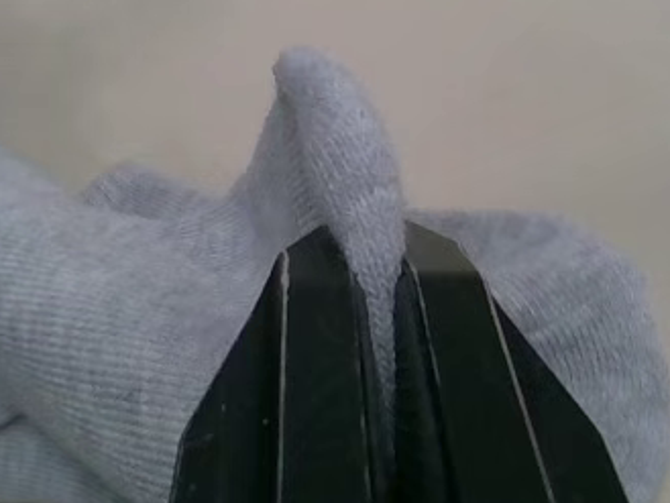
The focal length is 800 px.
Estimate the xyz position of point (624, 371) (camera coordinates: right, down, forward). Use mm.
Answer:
(39, 16, 112)

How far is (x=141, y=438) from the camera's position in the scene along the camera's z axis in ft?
0.336

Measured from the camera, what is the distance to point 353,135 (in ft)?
0.307

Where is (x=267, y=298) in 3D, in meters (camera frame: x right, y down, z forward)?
(-0.006, 0.004, 0.076)

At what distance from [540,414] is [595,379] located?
0.048 metres

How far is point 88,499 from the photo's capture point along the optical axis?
6.53 inches

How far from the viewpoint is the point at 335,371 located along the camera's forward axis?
0.067 meters

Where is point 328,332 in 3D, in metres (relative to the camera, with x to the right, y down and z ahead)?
(-0.001, 0.007, 0.070)

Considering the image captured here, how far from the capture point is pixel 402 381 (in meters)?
0.073

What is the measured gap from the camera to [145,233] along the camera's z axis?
13.6cm

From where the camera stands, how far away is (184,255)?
126 millimetres

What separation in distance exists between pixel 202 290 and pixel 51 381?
0.024 metres

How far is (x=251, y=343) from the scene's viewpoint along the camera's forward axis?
7.2 cm

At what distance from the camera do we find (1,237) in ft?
0.438
